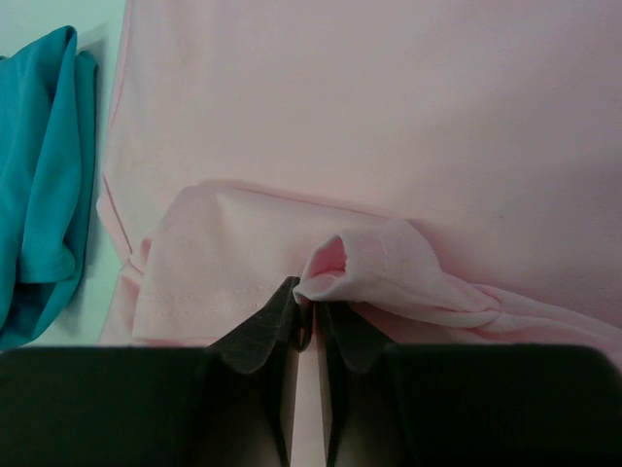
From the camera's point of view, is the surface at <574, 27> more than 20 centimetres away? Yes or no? No
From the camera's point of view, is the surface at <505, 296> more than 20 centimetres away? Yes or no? No
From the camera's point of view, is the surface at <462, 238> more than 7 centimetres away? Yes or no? Yes
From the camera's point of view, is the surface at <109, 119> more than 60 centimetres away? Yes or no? No
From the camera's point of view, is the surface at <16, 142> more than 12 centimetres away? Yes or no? Yes
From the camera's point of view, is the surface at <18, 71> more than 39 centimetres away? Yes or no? No
